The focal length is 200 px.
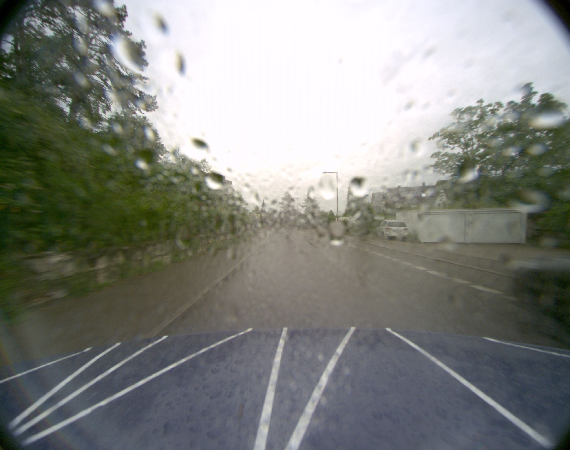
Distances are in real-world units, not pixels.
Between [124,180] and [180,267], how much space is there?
6.15m

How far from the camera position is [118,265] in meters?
5.44

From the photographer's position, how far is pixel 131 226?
263 inches

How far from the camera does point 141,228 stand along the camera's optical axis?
697 cm

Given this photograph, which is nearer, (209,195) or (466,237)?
(466,237)

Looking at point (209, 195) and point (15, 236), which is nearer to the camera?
point (15, 236)

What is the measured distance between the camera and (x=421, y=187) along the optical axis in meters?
49.3

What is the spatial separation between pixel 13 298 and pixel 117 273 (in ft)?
5.97

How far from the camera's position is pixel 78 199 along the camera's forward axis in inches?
210

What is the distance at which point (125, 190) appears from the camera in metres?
9.83

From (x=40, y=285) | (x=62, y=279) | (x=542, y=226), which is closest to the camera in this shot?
(x=40, y=285)

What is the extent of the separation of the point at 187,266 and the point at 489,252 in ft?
45.0

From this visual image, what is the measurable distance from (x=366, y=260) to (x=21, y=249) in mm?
9953

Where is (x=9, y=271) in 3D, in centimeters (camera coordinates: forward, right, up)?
(383, -530, -84)

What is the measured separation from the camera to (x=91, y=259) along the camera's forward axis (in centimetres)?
470

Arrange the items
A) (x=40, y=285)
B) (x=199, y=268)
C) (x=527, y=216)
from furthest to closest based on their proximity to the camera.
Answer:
(x=527, y=216), (x=199, y=268), (x=40, y=285)

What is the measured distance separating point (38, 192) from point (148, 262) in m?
3.18

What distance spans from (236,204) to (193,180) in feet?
41.5

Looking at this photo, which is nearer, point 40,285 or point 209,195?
point 40,285

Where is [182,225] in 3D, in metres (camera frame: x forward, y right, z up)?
(8.92, -4.62, 0.08)

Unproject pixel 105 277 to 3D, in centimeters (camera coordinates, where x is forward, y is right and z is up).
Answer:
(501, -452, -126)

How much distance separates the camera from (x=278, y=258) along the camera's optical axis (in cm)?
1008

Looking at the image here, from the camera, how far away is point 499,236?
13.4 m
